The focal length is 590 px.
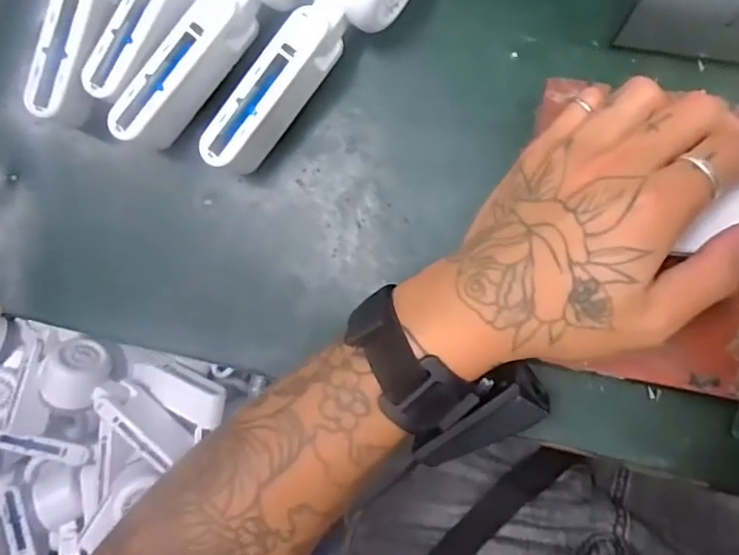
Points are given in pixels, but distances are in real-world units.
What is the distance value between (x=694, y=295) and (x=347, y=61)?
229mm

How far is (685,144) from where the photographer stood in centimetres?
23.7

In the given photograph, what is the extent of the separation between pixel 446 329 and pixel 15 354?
0.580 metres

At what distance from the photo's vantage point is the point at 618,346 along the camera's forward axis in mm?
244

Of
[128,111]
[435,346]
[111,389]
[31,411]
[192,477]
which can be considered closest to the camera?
[435,346]

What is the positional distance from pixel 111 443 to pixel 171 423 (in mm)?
86

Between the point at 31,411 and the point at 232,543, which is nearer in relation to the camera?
the point at 232,543

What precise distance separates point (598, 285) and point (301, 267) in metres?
0.177

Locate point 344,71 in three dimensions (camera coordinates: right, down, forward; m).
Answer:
(-0.015, -0.126, 0.349)

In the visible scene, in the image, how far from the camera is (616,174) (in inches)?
9.41

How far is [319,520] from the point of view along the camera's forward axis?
0.967 ft

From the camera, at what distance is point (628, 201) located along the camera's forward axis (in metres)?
0.228

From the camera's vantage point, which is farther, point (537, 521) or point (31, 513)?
point (31, 513)

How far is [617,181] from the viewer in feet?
0.768

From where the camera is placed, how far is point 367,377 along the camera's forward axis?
269 mm

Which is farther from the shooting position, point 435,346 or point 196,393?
point 196,393

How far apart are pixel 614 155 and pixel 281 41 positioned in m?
0.183

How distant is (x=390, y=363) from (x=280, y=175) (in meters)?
0.150

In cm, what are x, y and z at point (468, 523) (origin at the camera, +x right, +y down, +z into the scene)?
(7.3, 17.6, 45.2)

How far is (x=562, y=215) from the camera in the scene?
0.243 meters

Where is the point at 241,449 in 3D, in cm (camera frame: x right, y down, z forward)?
(-5.8, 7.7, 28.6)

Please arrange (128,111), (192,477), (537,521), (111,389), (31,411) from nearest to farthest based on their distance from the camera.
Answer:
1. (192,477)
2. (128,111)
3. (537,521)
4. (111,389)
5. (31,411)

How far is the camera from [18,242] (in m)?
0.373
